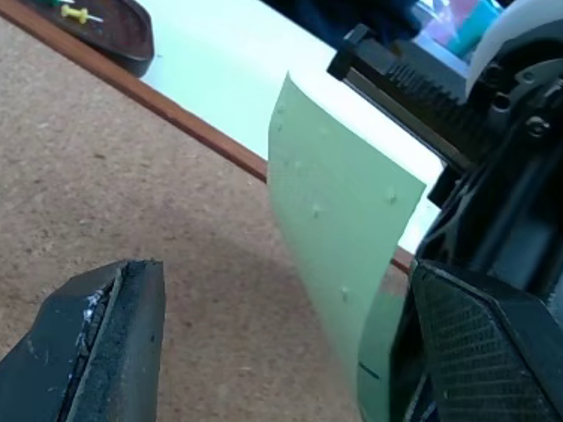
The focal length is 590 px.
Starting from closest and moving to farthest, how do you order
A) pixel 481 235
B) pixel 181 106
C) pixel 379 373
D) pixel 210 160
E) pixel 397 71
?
1. pixel 379 373
2. pixel 481 235
3. pixel 397 71
4. pixel 210 160
5. pixel 181 106

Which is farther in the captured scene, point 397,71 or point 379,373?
point 397,71

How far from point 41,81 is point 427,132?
0.534 ft

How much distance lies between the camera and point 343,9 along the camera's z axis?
873 mm

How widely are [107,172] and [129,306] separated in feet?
0.532

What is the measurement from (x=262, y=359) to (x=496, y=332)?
136mm

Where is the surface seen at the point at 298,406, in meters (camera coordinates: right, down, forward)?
(0.006, 0.066, 0.196)

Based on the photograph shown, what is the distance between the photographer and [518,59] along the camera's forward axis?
164 mm

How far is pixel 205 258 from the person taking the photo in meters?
0.226

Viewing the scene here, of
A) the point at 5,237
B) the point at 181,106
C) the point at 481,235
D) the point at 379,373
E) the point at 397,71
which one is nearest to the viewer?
the point at 379,373

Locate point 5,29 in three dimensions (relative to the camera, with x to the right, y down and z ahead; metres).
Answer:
(-0.128, -0.085, 0.265)

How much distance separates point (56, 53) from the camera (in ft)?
0.904

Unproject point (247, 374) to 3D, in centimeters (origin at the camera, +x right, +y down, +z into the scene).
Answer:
(-1.1, 5.4, 19.2)

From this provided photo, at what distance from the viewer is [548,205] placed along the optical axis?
0.427 ft

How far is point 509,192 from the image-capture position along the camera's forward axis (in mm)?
126

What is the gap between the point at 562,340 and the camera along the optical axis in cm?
7.2

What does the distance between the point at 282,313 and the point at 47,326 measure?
0.164m

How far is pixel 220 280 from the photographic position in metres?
0.221

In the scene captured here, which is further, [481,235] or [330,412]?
[330,412]

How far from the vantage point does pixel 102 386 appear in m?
0.061

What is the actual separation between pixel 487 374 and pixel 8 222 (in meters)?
0.152

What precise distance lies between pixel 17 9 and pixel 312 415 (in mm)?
232

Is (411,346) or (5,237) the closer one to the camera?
(411,346)
